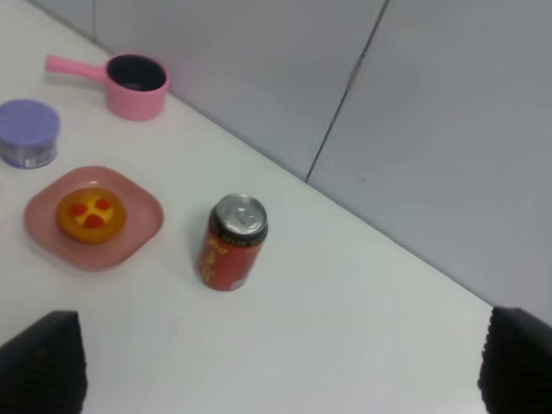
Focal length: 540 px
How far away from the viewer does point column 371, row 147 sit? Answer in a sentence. From the viewpoint of this photo, point column 371, row 147 is 69.4 cm away.
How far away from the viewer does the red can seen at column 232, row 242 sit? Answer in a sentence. From the viewpoint of this photo, the red can seen at column 232, row 242 is 55.7 cm away.
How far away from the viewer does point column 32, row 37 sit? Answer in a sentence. From the viewpoint of this photo, point column 32, row 37 is 81.9 cm away.
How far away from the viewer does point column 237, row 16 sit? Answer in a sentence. From the viewpoint of this photo, point column 237, row 16 is 68.8 cm away.
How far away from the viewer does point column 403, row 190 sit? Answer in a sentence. From the viewpoint of this photo, point column 403, row 190 is 70.7 cm away.
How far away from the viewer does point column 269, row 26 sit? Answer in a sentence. From the viewpoint of this photo, point column 269, row 26 is 67.1 cm away.
